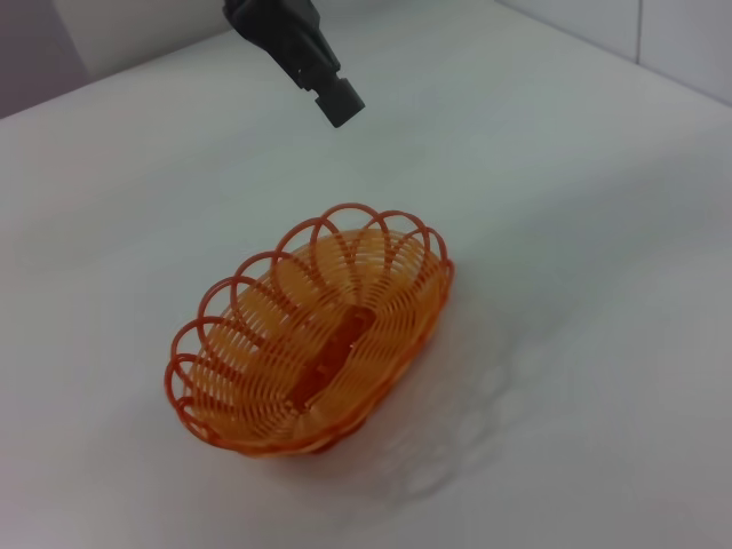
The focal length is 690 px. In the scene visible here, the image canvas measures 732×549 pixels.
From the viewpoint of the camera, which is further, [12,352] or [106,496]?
[12,352]

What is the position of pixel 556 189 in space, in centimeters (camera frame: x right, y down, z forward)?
(11.8, -5.6, 44.8)

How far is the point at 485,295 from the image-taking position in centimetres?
39.0

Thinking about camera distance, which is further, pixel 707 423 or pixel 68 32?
pixel 68 32

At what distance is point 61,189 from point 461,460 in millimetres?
429

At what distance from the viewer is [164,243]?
1.610 feet

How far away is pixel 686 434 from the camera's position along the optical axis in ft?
1.00

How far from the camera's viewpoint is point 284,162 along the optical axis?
1.772 feet

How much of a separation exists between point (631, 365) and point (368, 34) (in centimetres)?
47.5

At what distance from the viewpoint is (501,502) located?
11.67 inches

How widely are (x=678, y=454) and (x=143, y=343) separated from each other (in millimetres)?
294

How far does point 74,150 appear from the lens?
62.9 centimetres

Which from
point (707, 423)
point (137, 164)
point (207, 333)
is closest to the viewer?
point (707, 423)

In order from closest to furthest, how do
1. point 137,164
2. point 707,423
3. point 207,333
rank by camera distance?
point 707,423
point 207,333
point 137,164

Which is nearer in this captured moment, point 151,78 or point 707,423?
point 707,423

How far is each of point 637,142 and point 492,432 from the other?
250 millimetres

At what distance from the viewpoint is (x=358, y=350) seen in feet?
1.20

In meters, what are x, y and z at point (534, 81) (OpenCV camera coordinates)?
(0.129, -0.155, 0.557)

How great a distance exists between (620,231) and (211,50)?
1.670 ft

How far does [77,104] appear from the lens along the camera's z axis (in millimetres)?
704

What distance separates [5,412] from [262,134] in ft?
0.97

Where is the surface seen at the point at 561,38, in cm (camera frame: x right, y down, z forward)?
(16.2, -20.6, 60.4)

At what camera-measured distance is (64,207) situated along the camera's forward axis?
21.89 inches
